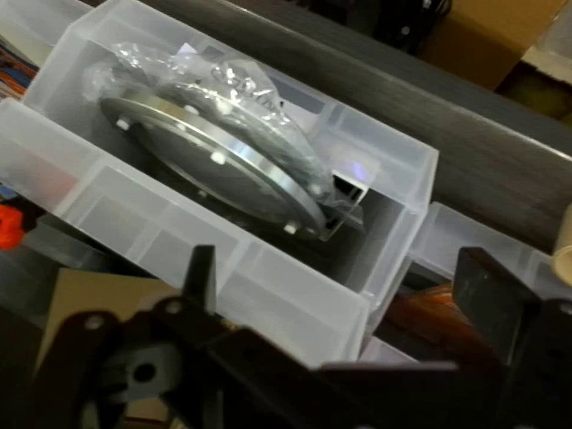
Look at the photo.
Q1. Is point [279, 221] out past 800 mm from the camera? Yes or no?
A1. No

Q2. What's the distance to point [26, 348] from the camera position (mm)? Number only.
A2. 499

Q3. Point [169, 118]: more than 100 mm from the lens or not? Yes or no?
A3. Yes

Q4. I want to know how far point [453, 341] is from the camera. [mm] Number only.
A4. 485

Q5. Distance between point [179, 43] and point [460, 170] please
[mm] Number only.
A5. 219

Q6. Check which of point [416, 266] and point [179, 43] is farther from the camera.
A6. point [416, 266]

